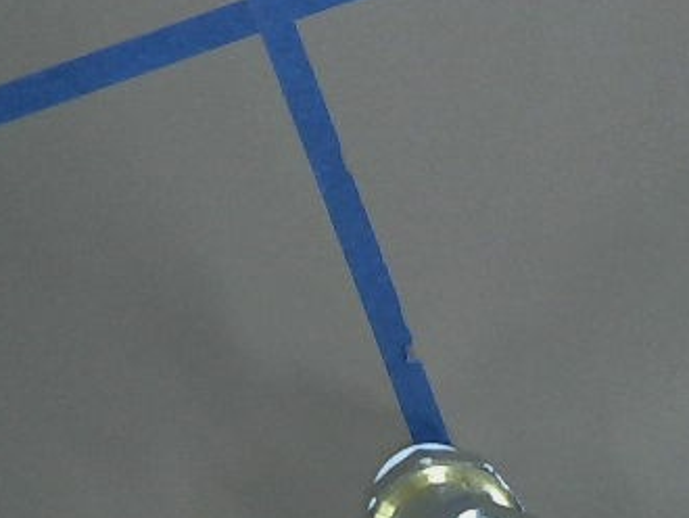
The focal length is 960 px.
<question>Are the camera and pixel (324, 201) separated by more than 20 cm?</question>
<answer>yes</answer>
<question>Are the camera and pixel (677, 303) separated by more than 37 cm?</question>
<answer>no</answer>
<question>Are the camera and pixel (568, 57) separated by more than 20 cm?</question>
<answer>yes</answer>
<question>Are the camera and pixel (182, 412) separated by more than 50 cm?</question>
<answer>no</answer>
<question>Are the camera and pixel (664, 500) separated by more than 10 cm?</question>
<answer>yes</answer>
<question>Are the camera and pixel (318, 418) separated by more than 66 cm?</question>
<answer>no</answer>
